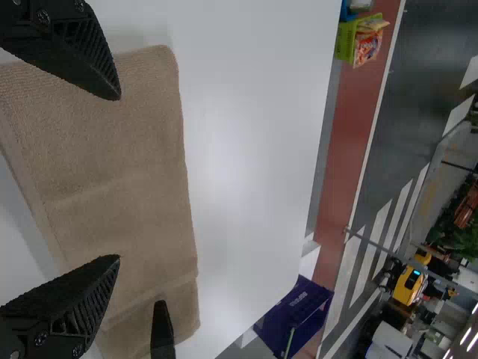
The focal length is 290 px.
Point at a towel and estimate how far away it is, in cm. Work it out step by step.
Location: (127, 172)
Endpoints: (33, 214), (188, 198)
Size in pixels = √((188 − 33)² + (214 − 198)²) = 156 px
Physical size ≈ 17.7 cm
Depth = focal length × physical size / size in pixels = 290 × 17.7 / 156 = 32.9 cm
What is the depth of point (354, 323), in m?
6.315
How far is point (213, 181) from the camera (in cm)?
45.7
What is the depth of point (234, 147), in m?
0.461
